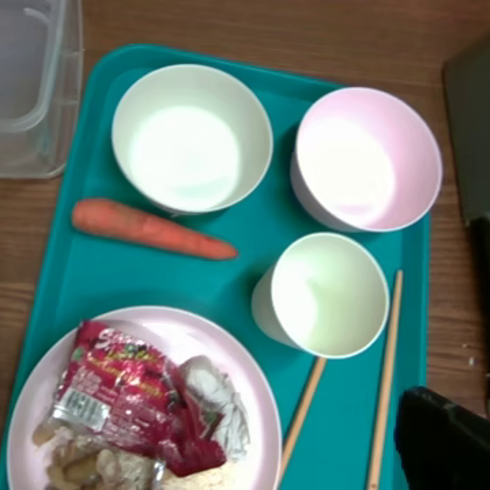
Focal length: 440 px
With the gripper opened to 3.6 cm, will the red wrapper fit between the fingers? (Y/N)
N
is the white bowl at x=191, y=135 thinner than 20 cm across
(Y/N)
Y
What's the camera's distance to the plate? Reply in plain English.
I'd estimate 32.6 cm.
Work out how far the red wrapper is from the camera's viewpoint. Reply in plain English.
30.1 cm from the camera.
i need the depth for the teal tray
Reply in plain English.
34.2 cm, roughly.
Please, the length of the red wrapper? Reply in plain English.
Maybe 10.5 cm.
